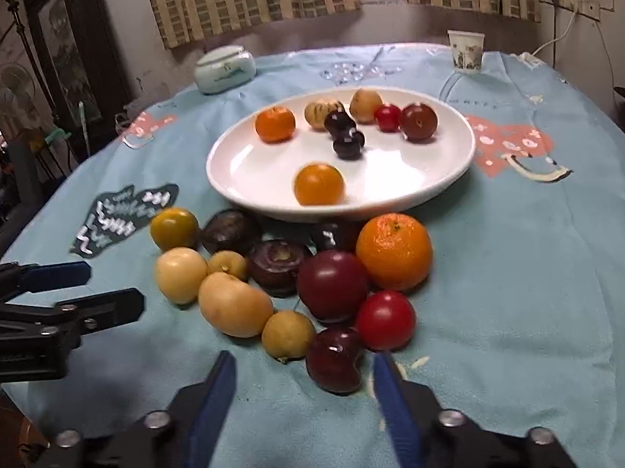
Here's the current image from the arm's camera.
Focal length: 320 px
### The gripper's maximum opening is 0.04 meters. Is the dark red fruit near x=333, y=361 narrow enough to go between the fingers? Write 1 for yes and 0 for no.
1

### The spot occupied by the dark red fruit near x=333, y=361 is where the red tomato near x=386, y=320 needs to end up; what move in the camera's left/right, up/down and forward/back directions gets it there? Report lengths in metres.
left by 0.027 meters, down by 0.018 meters and back by 0.008 meters

